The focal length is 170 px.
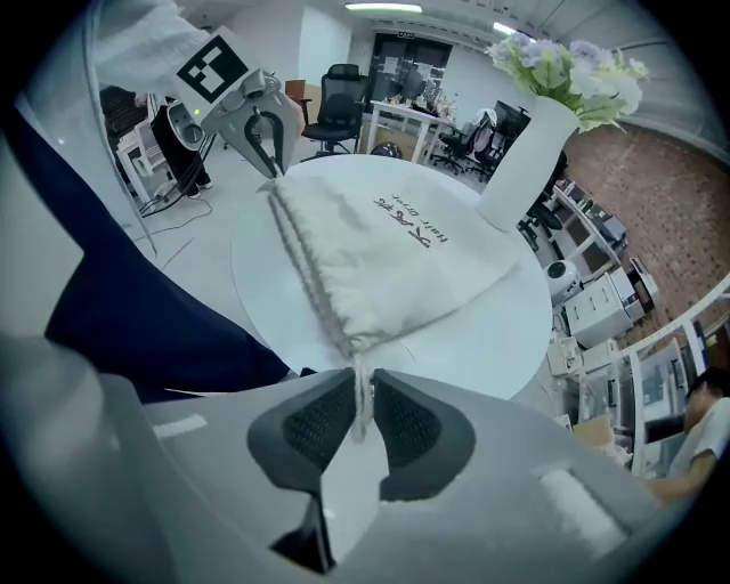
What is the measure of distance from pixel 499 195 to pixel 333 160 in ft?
1.068

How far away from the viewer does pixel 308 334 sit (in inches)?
4.82

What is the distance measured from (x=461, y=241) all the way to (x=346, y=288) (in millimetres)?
177

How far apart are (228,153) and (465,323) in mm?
3390

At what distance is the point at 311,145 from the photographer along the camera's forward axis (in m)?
2.111

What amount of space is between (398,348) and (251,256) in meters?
0.160

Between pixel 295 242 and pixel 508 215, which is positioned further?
pixel 508 215

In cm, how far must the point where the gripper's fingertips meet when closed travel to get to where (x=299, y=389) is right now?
4.1

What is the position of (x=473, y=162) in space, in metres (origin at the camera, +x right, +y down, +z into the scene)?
(2.382, -2.662, 2.896)

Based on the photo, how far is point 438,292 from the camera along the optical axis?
146 millimetres

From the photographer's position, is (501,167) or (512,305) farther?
(501,167)

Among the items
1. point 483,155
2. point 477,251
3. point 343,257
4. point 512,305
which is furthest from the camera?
point 483,155

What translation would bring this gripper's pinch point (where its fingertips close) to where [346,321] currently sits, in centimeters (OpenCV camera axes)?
(-0.4, -3.0, 0.3)

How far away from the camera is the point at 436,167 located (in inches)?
95.66

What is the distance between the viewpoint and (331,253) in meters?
0.143

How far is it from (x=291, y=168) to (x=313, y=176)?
2.31 inches

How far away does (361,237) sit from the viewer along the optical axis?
0.527ft

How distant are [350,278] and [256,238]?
12.0 centimetres

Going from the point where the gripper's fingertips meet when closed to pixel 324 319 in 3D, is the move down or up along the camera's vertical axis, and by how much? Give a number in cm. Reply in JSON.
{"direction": "up", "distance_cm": 2.7}

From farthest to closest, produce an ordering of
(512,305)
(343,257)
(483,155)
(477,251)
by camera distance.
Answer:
(483,155), (477,251), (512,305), (343,257)

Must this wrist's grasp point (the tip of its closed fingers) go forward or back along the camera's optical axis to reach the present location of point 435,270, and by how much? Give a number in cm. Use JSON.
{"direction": "forward", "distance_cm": 5.6}

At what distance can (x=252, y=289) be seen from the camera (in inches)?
5.30

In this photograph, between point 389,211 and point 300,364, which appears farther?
point 389,211

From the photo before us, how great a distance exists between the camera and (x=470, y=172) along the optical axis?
110.54 inches

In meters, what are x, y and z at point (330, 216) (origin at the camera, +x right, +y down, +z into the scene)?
(-0.036, -0.074, 0.175)

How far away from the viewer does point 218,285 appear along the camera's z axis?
2.608ft

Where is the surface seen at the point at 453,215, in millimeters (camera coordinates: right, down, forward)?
(144, -113, 248)
